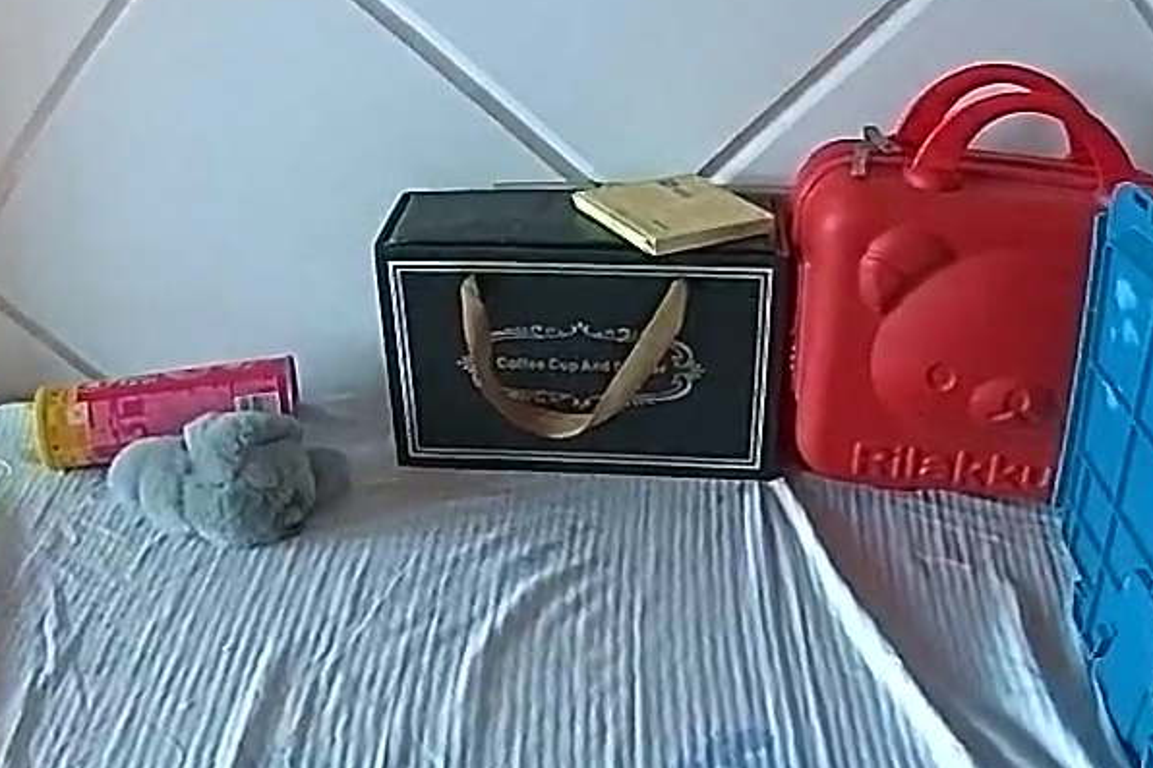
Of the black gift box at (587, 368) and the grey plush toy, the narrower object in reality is the grey plush toy.
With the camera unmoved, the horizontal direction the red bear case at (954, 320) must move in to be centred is left.
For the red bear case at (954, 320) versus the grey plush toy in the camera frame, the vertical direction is up.
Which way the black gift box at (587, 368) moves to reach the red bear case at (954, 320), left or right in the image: right.
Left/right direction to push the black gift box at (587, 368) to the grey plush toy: left.
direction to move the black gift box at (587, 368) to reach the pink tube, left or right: left
